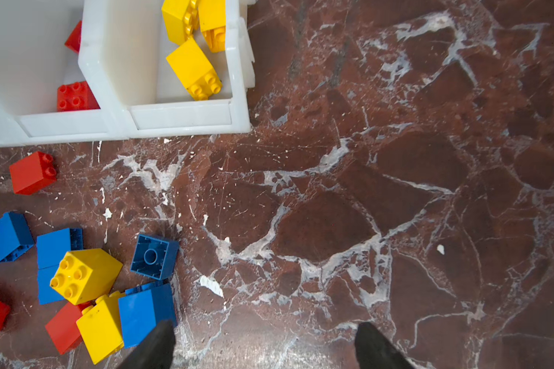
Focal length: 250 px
Prompt: Is the yellow square plastic brick at <87, 272> on the left or right of the gripper as seen in the photo? Reply in plain English.
Response: For the yellow square plastic brick at <87, 272>, it's left.

Prompt: I need to line up with the blue lego at <10, 239>. How far sideways? Use cm. A rough figure will do. Reply in plain English.
Response: Best guess: 26 centimeters to the left.

Prompt: Along the approach axis only, how far from the fingertips to the blue lego at <10, 239>? Use cm. A rough figure will do. Reply in plain English.
Response: 15 centimeters or so.

Prompt: Estimate depth: the yellow square plastic brick at <87, 272>. Use cm. A rough figure will do. Reply in plain English.
Response: The yellow square plastic brick at <87, 272> sits about 22 centimeters away.

